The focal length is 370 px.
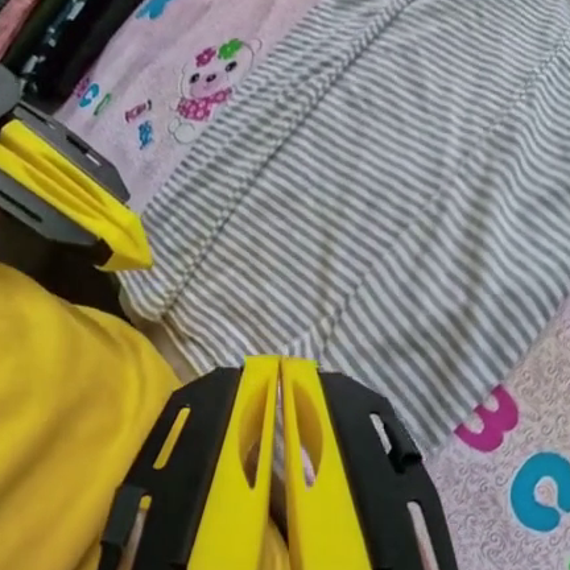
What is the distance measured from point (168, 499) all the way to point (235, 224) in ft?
0.795

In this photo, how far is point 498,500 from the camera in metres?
0.168

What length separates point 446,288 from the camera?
7.86 inches

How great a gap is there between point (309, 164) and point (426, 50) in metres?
0.135

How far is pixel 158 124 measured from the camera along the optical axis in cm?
40.3

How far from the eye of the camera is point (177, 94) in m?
0.403

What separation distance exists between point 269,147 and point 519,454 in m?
0.271

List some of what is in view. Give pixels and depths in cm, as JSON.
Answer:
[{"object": "striped shirt", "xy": [440, 160], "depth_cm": 23.4}]

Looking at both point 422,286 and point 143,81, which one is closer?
point 422,286

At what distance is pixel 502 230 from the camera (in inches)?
7.67

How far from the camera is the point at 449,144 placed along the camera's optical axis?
234 millimetres

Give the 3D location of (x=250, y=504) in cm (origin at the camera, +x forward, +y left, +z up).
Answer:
(6.4, 0.7, -4.3)

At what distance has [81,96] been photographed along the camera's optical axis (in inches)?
20.82

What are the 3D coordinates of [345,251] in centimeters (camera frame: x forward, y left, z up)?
(24.7, -4.0, 2.3)

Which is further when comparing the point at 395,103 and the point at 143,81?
the point at 143,81

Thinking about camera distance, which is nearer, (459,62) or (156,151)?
(459,62)

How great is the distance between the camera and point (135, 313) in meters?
0.320

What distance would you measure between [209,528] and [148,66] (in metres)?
0.559
